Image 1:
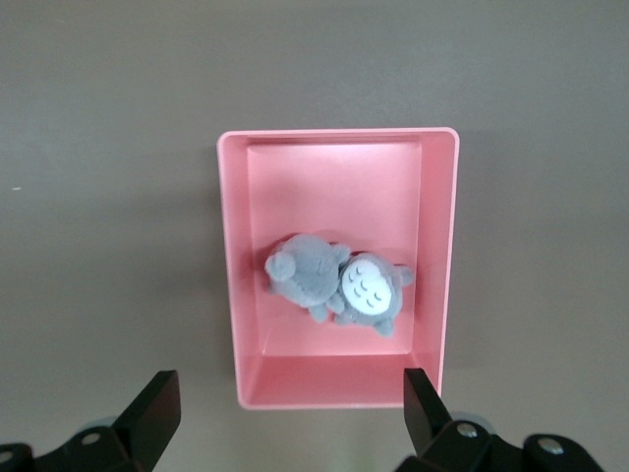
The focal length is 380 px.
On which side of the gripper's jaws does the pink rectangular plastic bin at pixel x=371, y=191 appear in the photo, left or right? right
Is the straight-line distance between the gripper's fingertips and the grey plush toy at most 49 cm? yes
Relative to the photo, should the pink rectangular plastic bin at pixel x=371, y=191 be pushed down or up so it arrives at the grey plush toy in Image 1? down
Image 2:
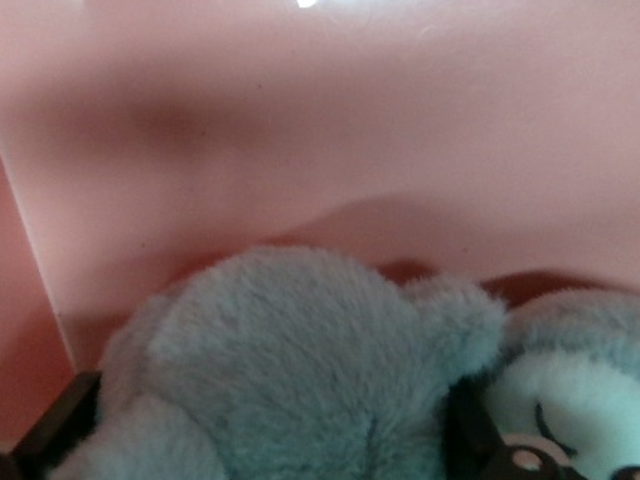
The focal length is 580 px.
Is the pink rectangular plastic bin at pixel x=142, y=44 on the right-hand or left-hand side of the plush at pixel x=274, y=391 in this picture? left
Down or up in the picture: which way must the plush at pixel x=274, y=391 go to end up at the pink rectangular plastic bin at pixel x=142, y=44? up
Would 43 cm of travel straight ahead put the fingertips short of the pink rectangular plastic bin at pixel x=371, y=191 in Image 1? no
